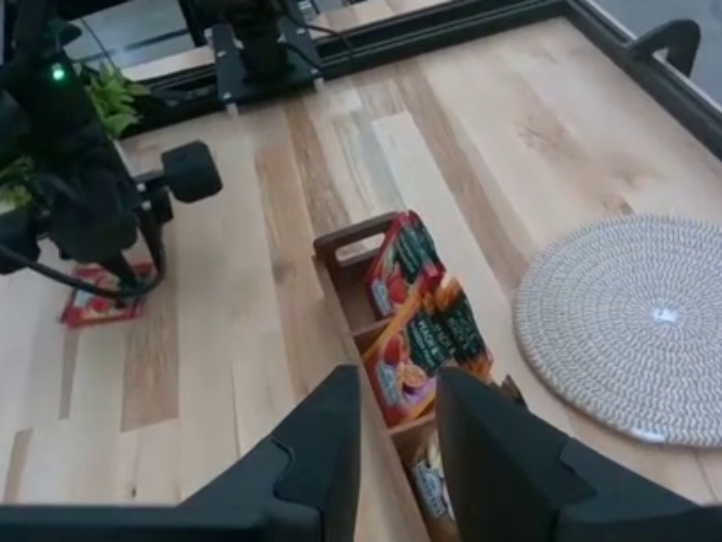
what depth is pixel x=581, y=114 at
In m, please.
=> 0.579 m
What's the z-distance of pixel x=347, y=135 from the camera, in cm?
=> 61.9 cm
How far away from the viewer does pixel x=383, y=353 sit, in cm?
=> 38.6 cm
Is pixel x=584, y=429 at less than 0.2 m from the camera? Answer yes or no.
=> no
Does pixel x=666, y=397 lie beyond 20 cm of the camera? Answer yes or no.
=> yes
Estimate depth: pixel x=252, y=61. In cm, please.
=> 66.9 cm
